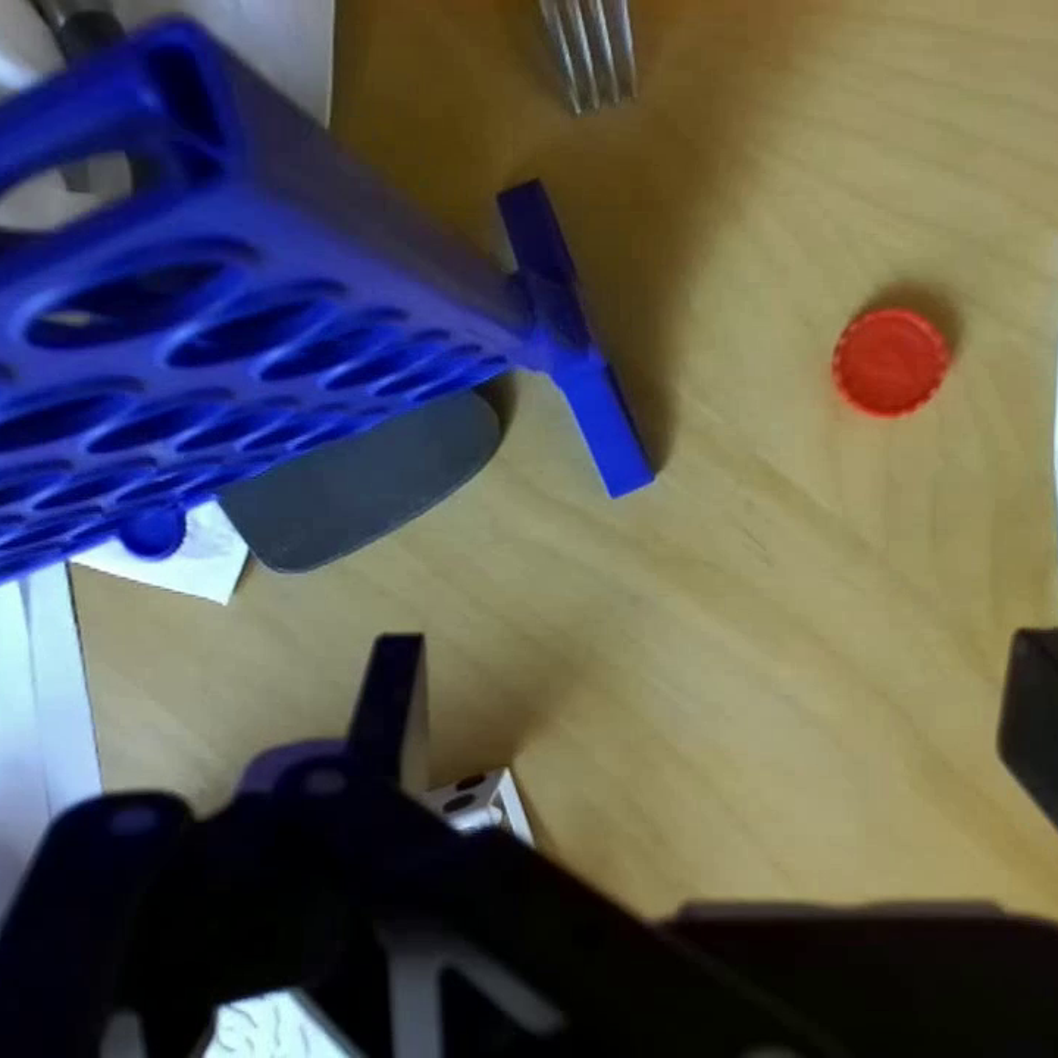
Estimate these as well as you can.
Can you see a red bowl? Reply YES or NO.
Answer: NO
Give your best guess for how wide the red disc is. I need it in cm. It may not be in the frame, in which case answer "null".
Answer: about 3.2 centimeters
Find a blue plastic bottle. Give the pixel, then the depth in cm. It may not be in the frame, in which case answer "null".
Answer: null
